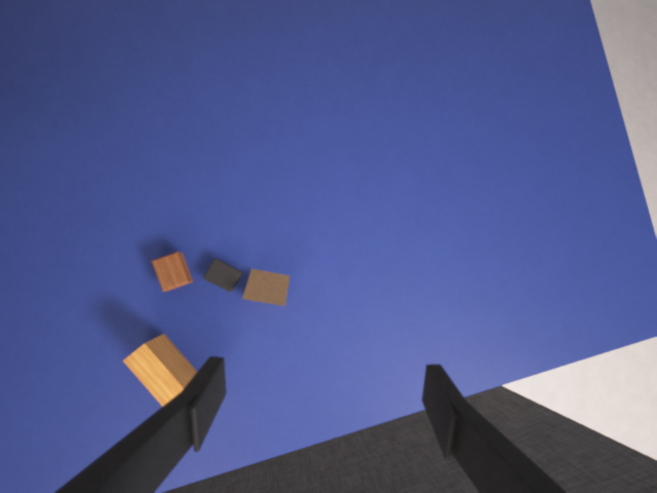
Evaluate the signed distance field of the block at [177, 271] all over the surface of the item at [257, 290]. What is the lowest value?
6.6 cm
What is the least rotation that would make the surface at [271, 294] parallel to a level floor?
45 deg
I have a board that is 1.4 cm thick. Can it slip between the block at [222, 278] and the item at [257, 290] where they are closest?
No
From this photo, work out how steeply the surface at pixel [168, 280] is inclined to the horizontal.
1 deg
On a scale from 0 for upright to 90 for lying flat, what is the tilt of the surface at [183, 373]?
0 deg
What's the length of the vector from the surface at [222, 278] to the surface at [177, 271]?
5.1 cm
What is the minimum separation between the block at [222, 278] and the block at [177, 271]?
1.4 cm
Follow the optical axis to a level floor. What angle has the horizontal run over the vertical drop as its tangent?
12 deg
